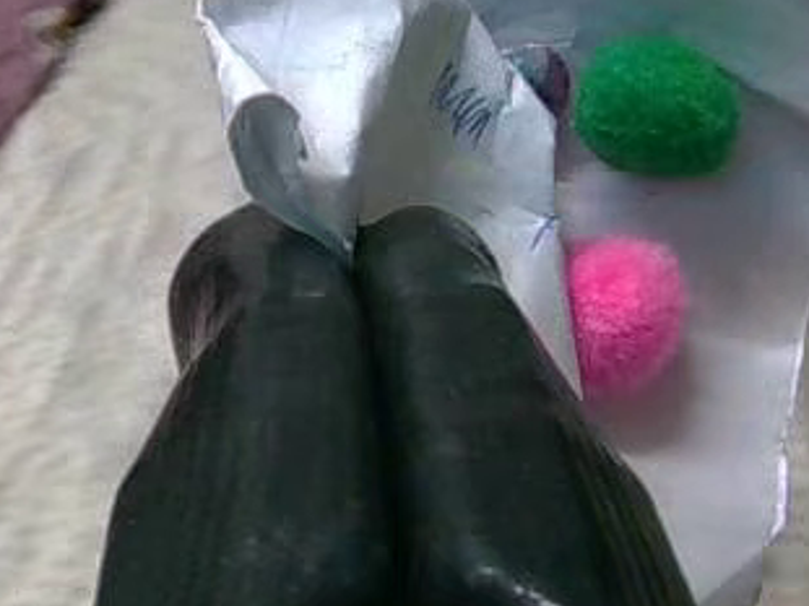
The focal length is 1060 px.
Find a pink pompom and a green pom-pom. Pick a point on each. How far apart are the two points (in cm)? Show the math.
Pink pompom: at (625, 308), depth ~ 13.0 cm
Green pom-pom: at (656, 113), depth ~ 12.9 cm
Gap across the image ~ 2.4 cm
Depth gap = 13.0 - 12.9 = 0.1 cm
Straight-line distance = sqrt(gap across the image**2 + depth gap**2) = sqrt(2.4**2 + 0.1**2) = 2.4 cm
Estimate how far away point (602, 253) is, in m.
0.13
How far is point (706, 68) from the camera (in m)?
0.13
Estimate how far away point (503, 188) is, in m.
0.12
